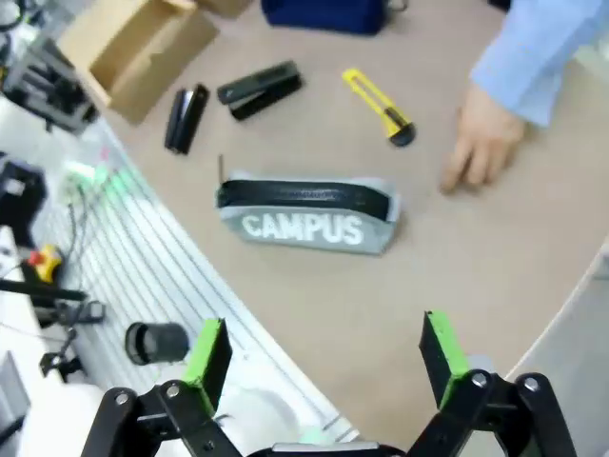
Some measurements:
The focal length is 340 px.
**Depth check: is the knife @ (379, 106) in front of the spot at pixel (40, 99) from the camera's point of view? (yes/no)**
yes

